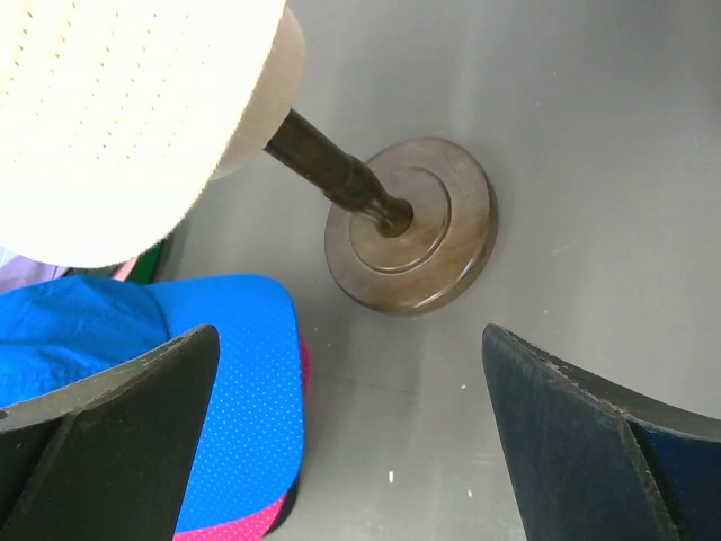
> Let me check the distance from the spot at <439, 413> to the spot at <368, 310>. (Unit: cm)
10.5
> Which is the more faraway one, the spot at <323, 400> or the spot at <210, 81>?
spot at <323, 400>
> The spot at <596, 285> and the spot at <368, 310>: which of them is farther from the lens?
spot at <368, 310>
